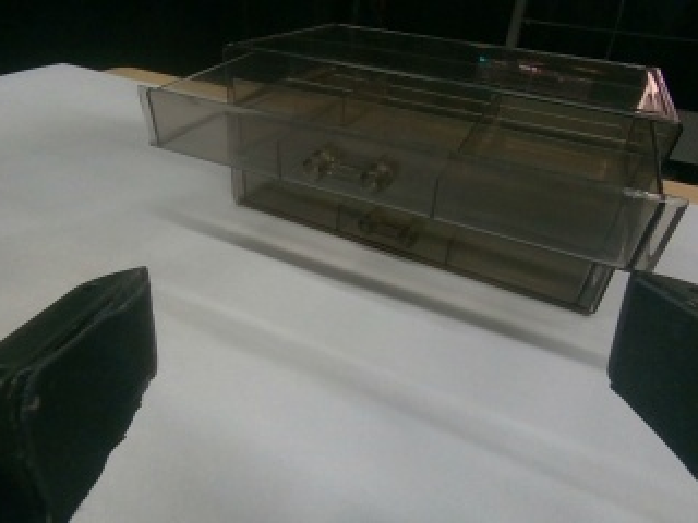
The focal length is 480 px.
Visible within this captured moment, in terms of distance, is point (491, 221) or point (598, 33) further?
point (598, 33)

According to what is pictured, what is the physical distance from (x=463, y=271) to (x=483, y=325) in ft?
0.14

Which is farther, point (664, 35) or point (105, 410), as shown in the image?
point (664, 35)

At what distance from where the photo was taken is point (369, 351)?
8.82 inches

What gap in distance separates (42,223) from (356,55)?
0.25m

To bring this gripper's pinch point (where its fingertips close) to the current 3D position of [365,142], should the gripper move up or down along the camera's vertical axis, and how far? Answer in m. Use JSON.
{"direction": "up", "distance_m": 0.056}

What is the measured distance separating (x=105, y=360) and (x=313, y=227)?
0.24m

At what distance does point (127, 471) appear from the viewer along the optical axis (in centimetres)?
16.7

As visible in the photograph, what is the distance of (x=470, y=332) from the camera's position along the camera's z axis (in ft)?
0.78

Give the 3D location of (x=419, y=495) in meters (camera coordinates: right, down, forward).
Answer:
(0.025, 0.083, 0.168)

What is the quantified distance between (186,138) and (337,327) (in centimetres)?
12.1

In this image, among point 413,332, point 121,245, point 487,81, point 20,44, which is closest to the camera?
point 413,332

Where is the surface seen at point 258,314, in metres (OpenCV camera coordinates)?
(-0.046, 0.027, 0.240)

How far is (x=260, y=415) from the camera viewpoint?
19.1 cm

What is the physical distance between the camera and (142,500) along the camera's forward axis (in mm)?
159

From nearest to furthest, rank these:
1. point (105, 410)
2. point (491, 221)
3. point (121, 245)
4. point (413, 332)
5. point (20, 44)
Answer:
point (105, 410) < point (491, 221) < point (413, 332) < point (121, 245) < point (20, 44)

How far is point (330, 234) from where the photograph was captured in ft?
1.00

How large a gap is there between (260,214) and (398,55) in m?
0.16

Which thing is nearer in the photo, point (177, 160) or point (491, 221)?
point (491, 221)

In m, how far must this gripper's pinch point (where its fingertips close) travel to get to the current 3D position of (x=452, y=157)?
0.09

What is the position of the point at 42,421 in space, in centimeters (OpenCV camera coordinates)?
(-3.7, 2.0, 5.6)

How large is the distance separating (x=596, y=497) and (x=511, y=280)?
0.12m

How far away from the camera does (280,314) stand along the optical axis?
0.789ft

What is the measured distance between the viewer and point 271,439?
18.2cm

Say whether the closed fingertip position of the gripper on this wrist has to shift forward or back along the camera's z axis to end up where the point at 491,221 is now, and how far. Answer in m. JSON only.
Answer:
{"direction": "forward", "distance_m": 0.075}

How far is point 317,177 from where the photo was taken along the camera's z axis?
213 millimetres

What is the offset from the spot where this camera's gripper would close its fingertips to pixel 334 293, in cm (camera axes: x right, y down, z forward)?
(-1.3, 1.1, 14.5)
